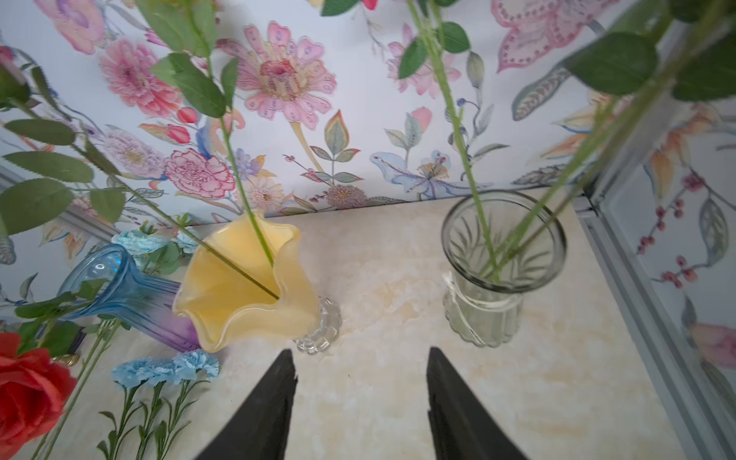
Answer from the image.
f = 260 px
**Measuring in pixels up from the bottom edge of the photo, is the stem at pixel x=295, y=123 at a lesser height than the yellow vase at pixel x=243, y=313?**
No.

**Suppose a hand presses on the camera-view left side of the stem at pixel x=295, y=123 and shoves it sideways; will the stem at pixel x=295, y=123 go away from the gripper or toward the gripper?**
Toward the gripper.

**Subtracting the camera distance of the stem at pixel x=295, y=123 from that of the yellow vase at pixel x=243, y=313, is the result positive or negative?**
Negative.

**In normalised coordinates running from -1 at the right edge to +1 at the left edge, is the yellow vase at pixel x=243, y=313's horizontal coordinate negative or positive?**
Positive.

**Pulling the yellow vase at pixel x=243, y=313 to centre it in the picture: is the leading edge its left or right side?**
Right.

